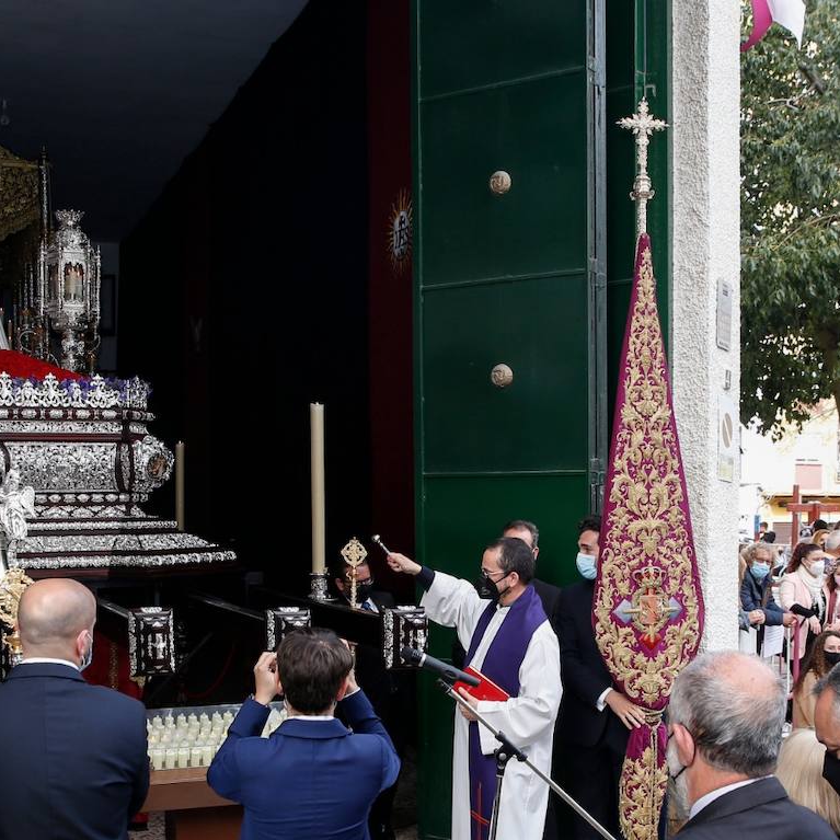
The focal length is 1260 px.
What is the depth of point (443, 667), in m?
3.225
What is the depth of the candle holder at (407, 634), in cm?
491.8
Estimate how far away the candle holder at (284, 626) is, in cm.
487.1
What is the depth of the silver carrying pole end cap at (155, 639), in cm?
448.4
